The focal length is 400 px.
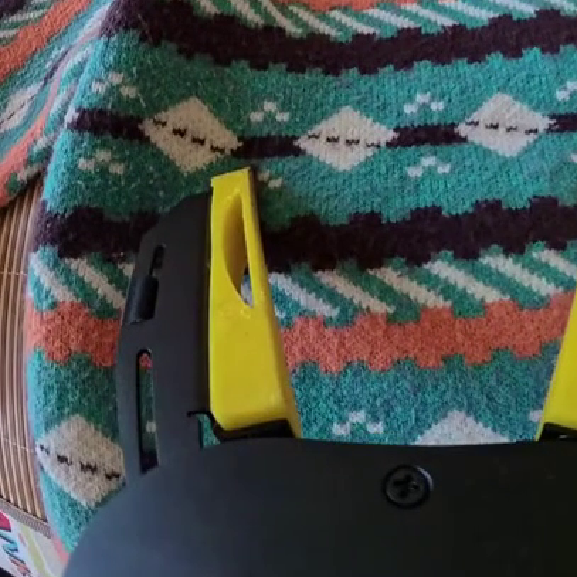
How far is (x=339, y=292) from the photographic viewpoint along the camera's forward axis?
196 millimetres

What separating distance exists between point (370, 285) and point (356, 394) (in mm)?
52

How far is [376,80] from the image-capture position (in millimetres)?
205

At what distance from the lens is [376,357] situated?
0.615ft

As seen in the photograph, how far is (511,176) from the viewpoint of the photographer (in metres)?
0.17

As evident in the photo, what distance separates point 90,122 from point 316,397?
180 mm

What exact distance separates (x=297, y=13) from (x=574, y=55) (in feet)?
0.59

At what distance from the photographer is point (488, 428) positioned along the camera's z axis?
0.17 metres

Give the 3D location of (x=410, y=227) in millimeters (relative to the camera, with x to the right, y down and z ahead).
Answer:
(58, -29, 188)

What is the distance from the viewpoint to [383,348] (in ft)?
0.61

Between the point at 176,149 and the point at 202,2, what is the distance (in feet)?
0.30

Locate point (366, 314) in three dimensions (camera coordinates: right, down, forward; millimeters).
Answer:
(36, 12, 190)

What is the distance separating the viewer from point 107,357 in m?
0.20

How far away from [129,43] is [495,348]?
247 millimetres

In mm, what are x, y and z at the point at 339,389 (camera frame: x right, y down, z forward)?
(22, 48, 194)

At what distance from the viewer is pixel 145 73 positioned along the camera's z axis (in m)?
0.20

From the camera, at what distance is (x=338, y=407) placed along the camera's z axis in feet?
0.64

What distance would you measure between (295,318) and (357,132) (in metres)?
0.10
